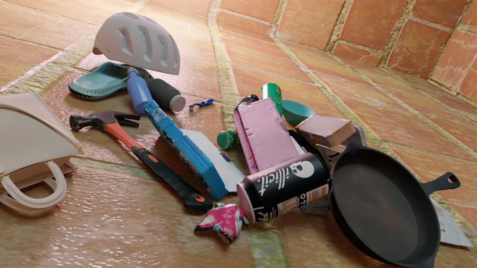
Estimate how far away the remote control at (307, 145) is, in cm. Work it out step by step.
Opposite edges: (290, 129), (323, 159)
True size across the view ≈ 12.0 cm
Apparent size = √((323 - 290)² + (159 - 129)²) = 45 px
Focal length ≈ 340 px
Distance from the camera = focal length × true size / apparent size = 340 × 12.0 / 45 = 90.7 cm
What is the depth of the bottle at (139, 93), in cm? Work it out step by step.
Opposite edges: (129, 68), (145, 113)
True size across the view ≈ 11.8 cm
Apparent size = √((145 - 129)² + (113 - 68)²) = 48 px
Distance from the camera = focal length × true size / apparent size = 340 × 11.8 / 48 = 83.6 cm
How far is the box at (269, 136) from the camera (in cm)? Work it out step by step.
Opposite edges: (251, 102), (274, 165)
True size across the view ≈ 14.3 cm
Apparent size = √((274 - 251)² + (165 - 102)²) = 67 px
Distance from the camera = focal length × true size / apparent size = 340 × 14.3 / 67 = 72.6 cm
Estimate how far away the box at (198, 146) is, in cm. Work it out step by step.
Opposite edges: (153, 100), (233, 192)
True size across the view ≈ 24.1 cm
Apparent size = √((233 - 153)² + (192 - 100)²) = 122 px
Distance from the camera = focal length × true size / apparent size = 340 × 24.1 / 122 = 67.2 cm
